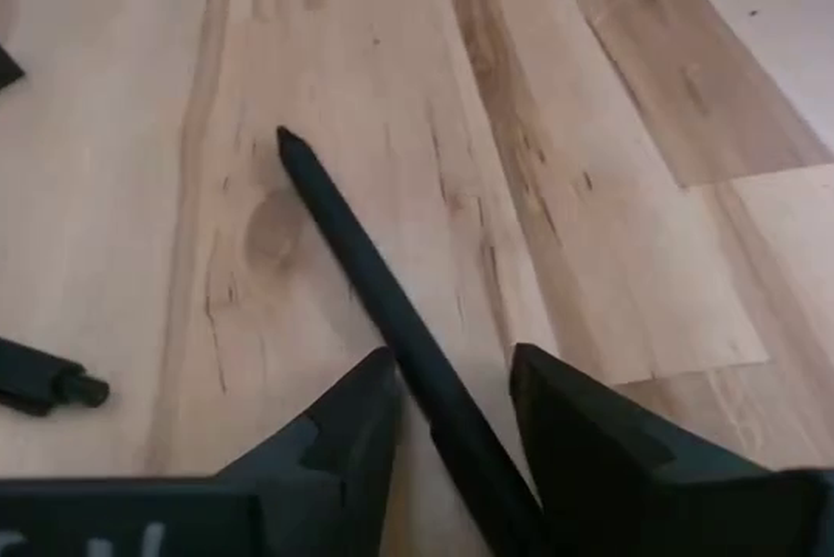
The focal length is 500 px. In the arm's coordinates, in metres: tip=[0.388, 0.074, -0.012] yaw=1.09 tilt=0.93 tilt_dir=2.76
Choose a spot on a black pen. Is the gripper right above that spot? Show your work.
Black pen: at (335, 216)
Spot straight below the gripper: (461, 366)
Gap right in the image ≈ -0.031 m
Gap up in the image ≈ 0.040 m
Image right, in the arm's axes = (cos(yaw), sin(yaw)) = (cos(1.09), sin(1.09)) = (0.462, 0.887)
Image up, in the arm's axes = (-sin(yaw), cos(yaw)) = (-0.887, 0.462)
Move = gap right * image right + gap up * image up = -0.031 * (0.462, 0.887) + 0.040 * (-0.887, 0.462) = (-0.050, -0.009) m
Target = tip + move = (0.388, 0.074) + (-0.050, -0.009) = (0.338, 0.065) m
Distance to move = sqrt((-0.050)^2 + (-0.009)^2) = 0.051 m
Lined up (within 0.02 m)? 0.051 >= 0.02, so no
